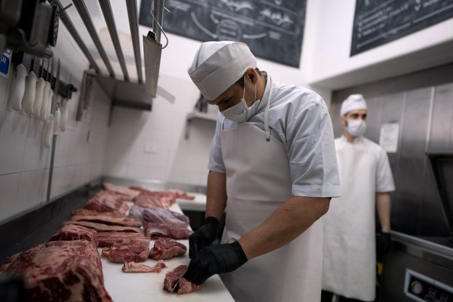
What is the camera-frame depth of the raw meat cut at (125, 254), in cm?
115.1
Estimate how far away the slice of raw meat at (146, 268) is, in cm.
106.3
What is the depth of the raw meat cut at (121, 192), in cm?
265.6
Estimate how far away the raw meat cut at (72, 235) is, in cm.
111.1
